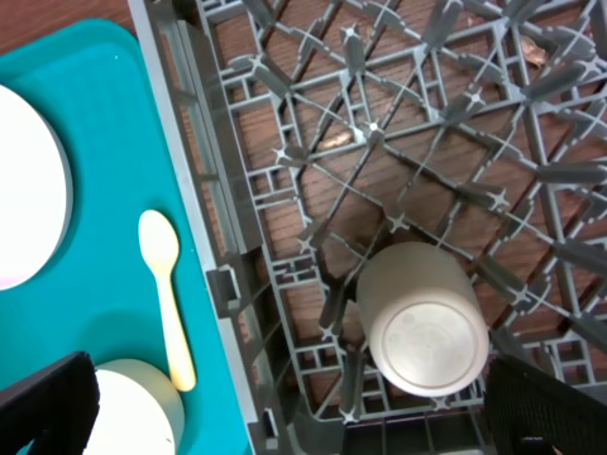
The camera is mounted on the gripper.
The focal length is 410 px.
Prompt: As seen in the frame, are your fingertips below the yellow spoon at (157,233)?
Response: Yes.

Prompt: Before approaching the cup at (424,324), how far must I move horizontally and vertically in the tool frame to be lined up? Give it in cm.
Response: right: 6.4, then down: 5.3

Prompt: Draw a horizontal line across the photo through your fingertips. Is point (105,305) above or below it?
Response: Above.

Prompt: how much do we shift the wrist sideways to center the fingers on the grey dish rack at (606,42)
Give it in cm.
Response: right: 20.0

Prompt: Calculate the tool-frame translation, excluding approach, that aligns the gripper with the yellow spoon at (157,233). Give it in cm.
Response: left: 11.1, then down: 7.5

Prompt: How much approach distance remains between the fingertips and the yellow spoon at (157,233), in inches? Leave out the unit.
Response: 9.2

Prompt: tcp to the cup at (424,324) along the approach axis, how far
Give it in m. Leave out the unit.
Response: 0.088

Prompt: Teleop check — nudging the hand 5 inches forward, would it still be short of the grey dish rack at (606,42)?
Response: Yes.

